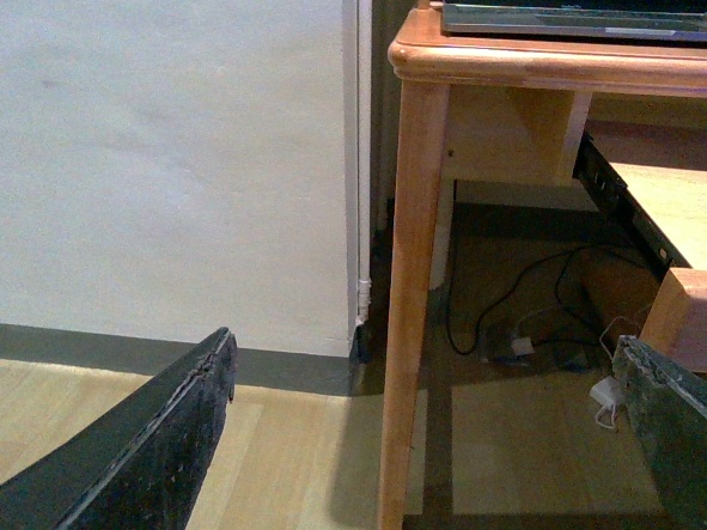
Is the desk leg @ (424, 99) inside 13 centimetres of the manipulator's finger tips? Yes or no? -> no
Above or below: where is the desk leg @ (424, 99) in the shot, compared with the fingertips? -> above
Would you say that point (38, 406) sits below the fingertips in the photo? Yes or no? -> yes
